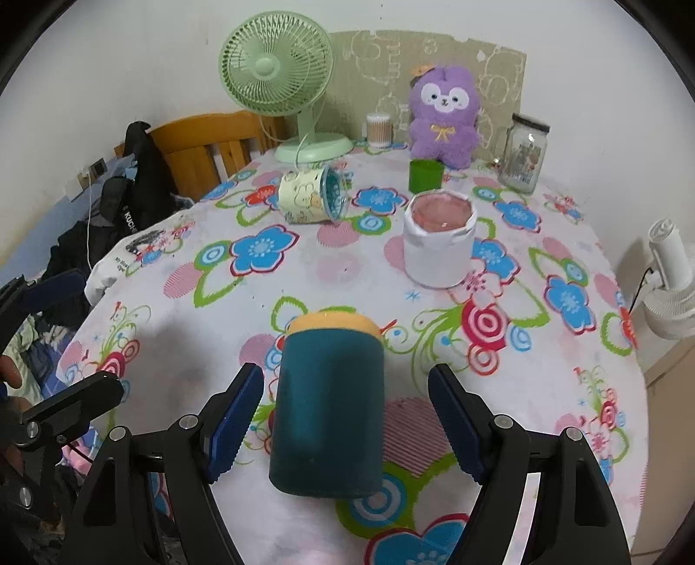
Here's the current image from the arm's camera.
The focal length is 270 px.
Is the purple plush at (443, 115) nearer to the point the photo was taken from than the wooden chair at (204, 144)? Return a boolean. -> true
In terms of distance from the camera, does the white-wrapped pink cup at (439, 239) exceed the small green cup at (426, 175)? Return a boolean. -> false
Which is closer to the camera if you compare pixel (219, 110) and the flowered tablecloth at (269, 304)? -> flowered tablecloth at (269, 304)
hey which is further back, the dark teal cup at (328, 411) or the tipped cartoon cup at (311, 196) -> tipped cartoon cup
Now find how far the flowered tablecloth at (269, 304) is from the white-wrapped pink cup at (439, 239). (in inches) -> 6.4
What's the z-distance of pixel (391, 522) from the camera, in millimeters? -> 124
